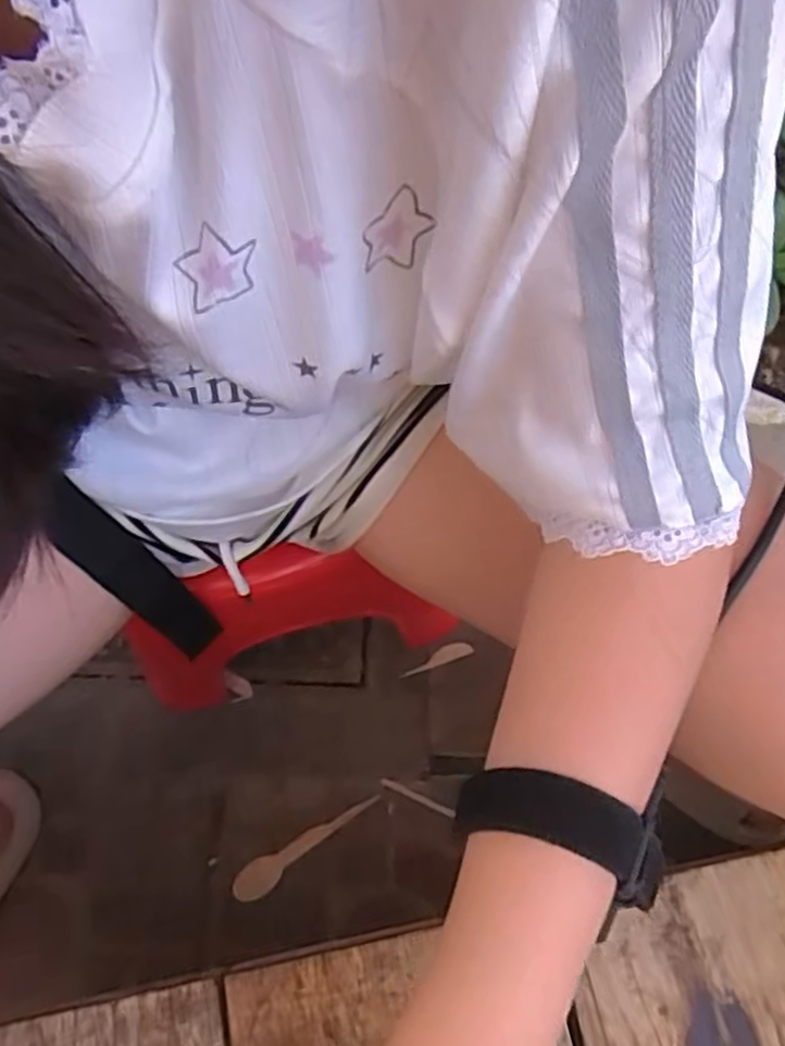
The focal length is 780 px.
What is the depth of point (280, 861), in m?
0.69
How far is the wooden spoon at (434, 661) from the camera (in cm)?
75.2
